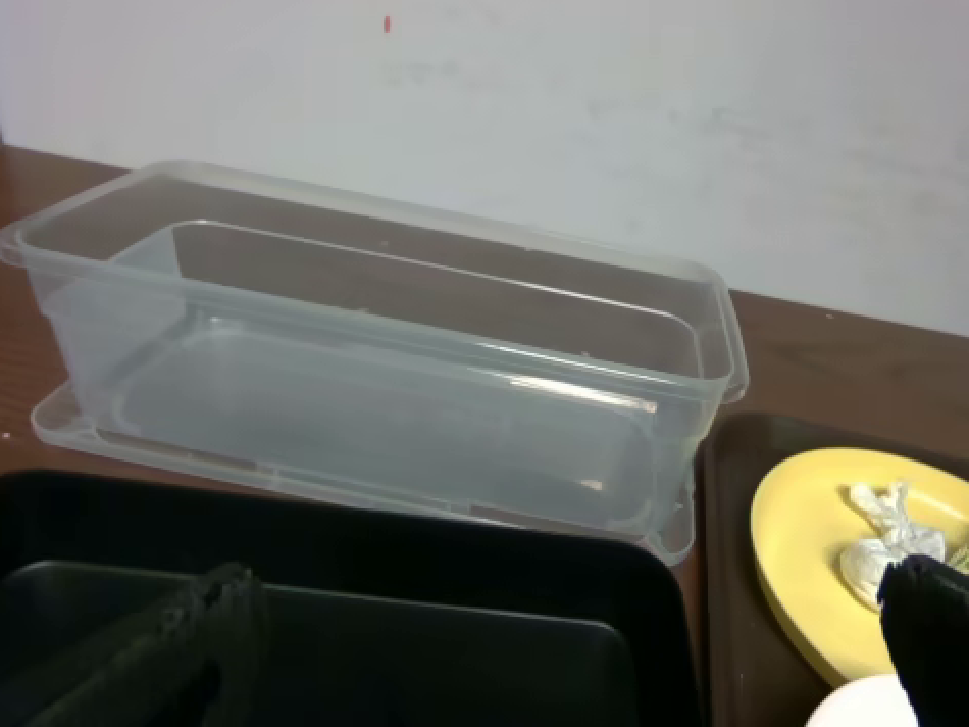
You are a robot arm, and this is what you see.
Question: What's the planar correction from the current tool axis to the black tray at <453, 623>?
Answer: Left: 4.7 centimeters / down: 14.4 centimeters

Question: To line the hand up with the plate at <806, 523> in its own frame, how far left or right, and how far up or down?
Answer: Right: 12.7 centimeters / down: 16.1 centimeters

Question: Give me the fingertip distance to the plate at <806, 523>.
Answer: 29.2 centimeters

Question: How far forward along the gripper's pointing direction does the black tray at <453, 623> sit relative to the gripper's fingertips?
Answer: 12.5 centimeters

